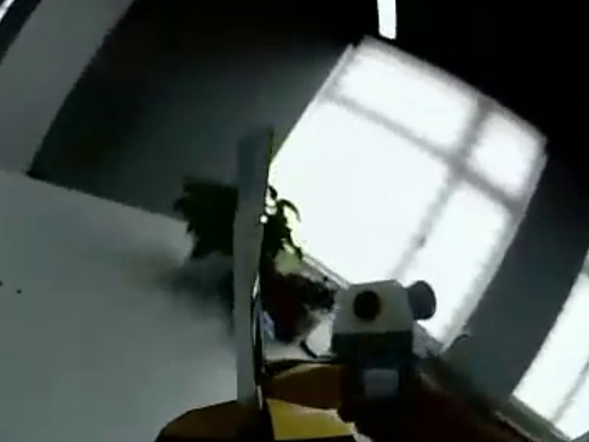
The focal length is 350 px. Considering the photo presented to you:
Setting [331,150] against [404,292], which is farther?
[331,150]

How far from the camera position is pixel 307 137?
2545 mm

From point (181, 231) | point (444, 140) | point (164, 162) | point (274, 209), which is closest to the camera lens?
point (274, 209)

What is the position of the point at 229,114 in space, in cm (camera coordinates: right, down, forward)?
(-47.7, -82.1, 258.7)

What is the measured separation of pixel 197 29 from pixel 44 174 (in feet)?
6.33

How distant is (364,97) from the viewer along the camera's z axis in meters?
2.52

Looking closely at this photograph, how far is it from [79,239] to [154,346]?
0.36 metres

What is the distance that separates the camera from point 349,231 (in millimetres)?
2389

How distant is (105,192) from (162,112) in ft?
2.69

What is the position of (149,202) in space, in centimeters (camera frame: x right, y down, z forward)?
(-112.2, -15.6, 259.4)

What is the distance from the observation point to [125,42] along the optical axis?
273.8cm

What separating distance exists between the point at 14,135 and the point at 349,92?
2.55 meters

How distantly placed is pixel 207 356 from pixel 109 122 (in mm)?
2736

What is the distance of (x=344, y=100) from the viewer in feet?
8.33

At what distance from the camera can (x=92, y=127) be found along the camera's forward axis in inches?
104.94

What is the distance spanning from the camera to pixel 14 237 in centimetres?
49.9

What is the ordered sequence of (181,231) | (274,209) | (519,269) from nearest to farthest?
(274,209) → (181,231) → (519,269)

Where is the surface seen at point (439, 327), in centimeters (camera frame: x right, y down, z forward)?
(99.4, 68.7, 216.2)

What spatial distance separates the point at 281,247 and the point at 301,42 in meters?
2.20

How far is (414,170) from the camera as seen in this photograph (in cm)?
237.3

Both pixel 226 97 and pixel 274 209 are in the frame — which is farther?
pixel 226 97

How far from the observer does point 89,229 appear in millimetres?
803
